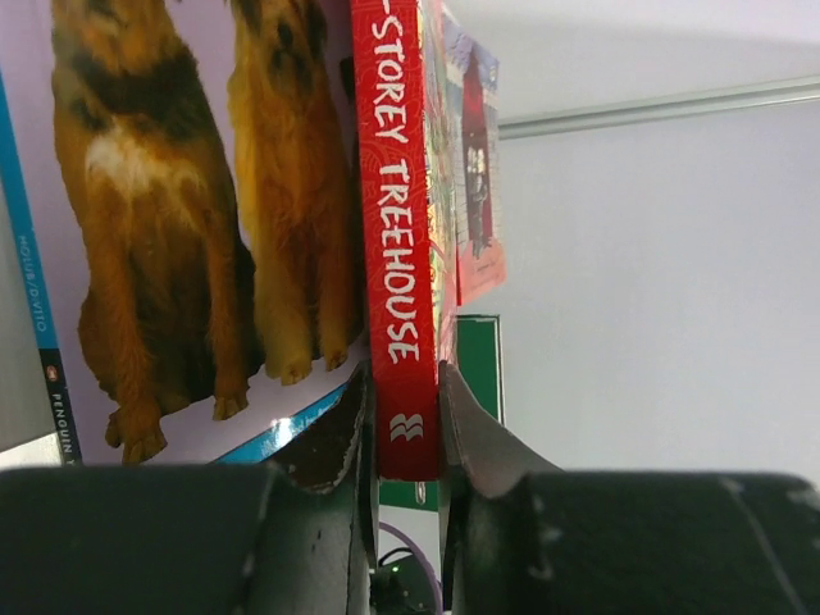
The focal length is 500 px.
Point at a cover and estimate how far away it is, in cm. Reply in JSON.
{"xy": [470, 64], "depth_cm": 37.1}
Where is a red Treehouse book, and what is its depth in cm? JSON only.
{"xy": [408, 192], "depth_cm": 12.1}
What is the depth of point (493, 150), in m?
0.44
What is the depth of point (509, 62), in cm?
58.4
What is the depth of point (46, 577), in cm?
3.0
